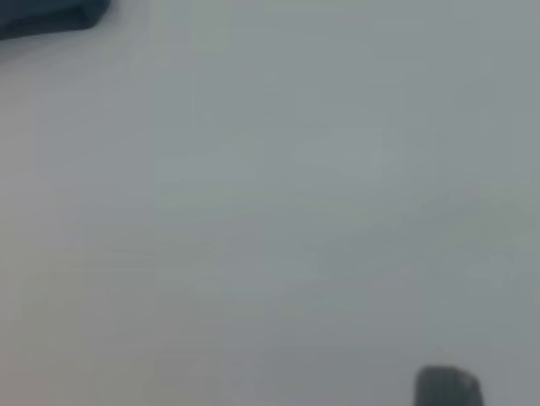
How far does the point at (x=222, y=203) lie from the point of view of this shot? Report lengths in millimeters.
487 mm
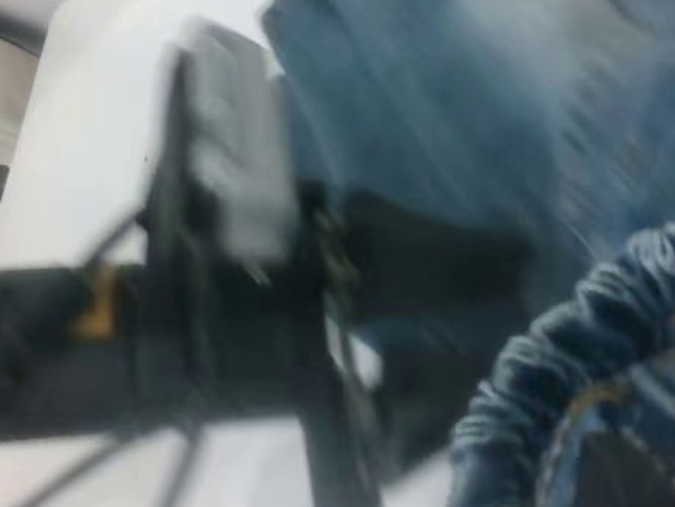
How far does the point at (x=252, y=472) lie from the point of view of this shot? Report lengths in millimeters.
480 mm
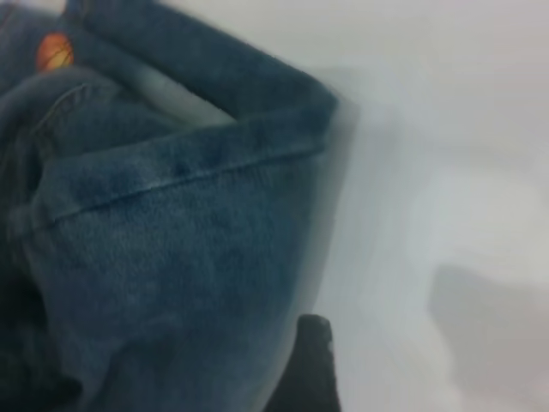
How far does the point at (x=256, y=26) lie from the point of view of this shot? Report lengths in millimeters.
275 mm
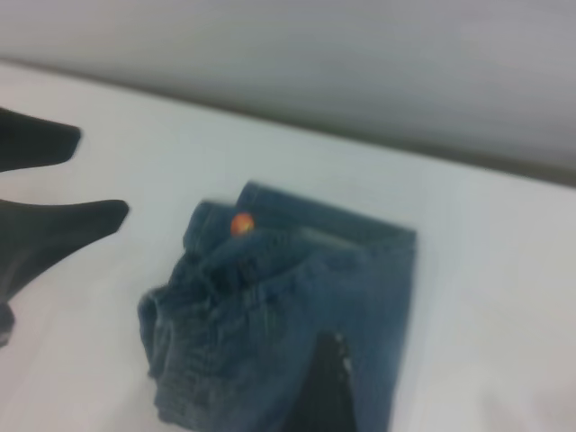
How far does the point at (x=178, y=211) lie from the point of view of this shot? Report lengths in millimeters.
679 mm
